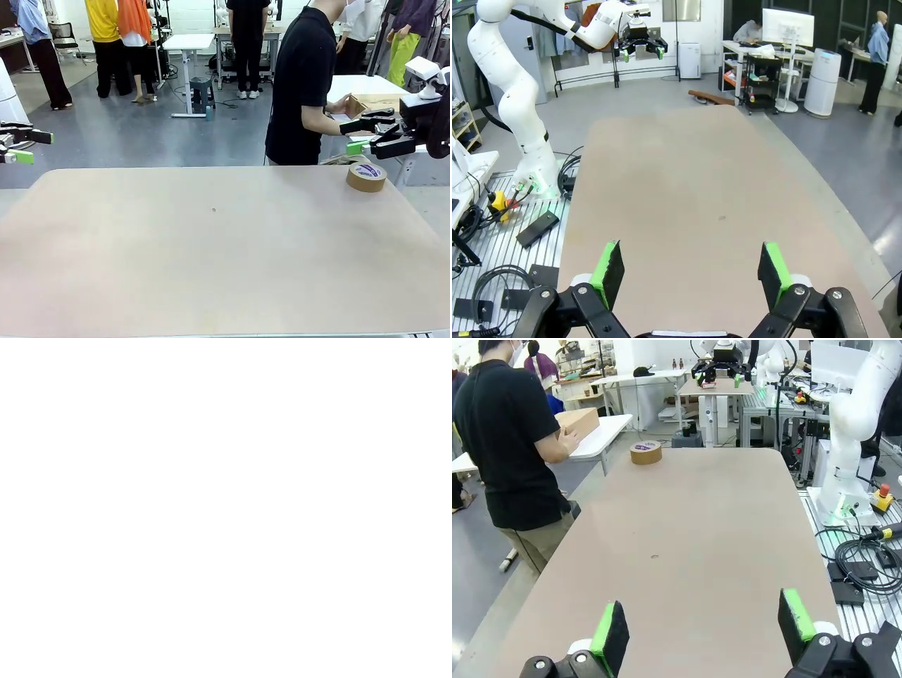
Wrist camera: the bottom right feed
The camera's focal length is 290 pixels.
Operator: Tell me how far into the scene the box at pixel <577, 423> sits, measured from the camera.
a. 127.5 centimetres
b. 14.5 centimetres
c. 30.0 centimetres
d. 61.8 centimetres
Robot: a.
Operator: Is the surface at <649, 525> less than 48 centimetres away from where the picture was taken?
a. No
b. Yes
Robot: a.
Operator: Tell me the distance between the camera and the surface at <896, 493>.
a. 228.5 centimetres
b. 61.7 centimetres
c. 32.1 centimetres
d. 118.8 centimetres
Robot: a.
Operator: Depth to the surface at <897, 608>, please.
a. 15.5 centimetres
b. 29.1 centimetres
c. 54.7 centimetres
Robot: c.
Operator: From the camera's point of view, is the surface at <645, 536> more than 40 centimetres away?
a. No
b. Yes
Robot: b.
